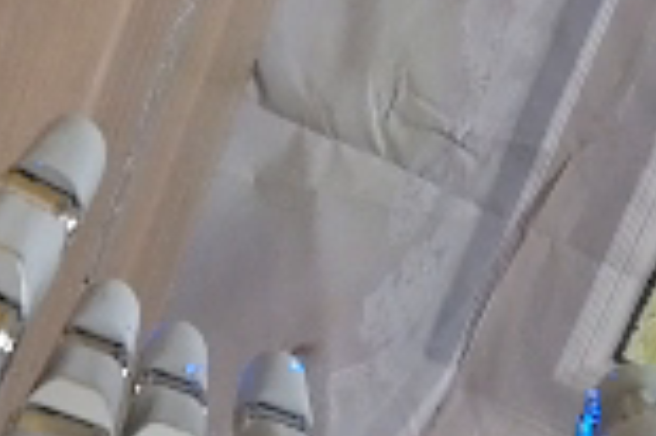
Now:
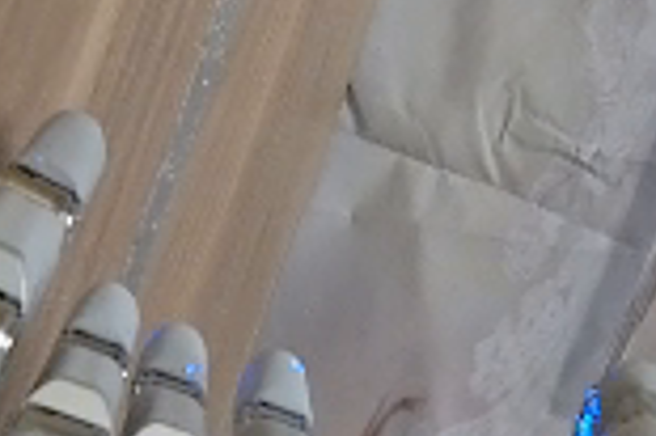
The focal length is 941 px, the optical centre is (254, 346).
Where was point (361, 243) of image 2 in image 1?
[264, 204]
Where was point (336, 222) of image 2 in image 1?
[241, 184]
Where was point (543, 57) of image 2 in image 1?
[425, 43]
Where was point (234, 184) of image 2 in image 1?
[170, 160]
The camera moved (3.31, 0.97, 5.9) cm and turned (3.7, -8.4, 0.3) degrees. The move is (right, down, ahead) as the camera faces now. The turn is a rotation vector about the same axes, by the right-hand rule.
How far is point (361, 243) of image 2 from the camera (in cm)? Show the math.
Same point in image 1: (264, 204)
Lens distortion: small, but non-square pixels can throw off triangulation
Depth by eye ≈ 54.4 cm
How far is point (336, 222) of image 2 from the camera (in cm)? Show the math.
Same point in image 1: (241, 184)
Lens distortion: small, but non-square pixels can throw off triangulation
Depth by eye ≈ 54.7 cm
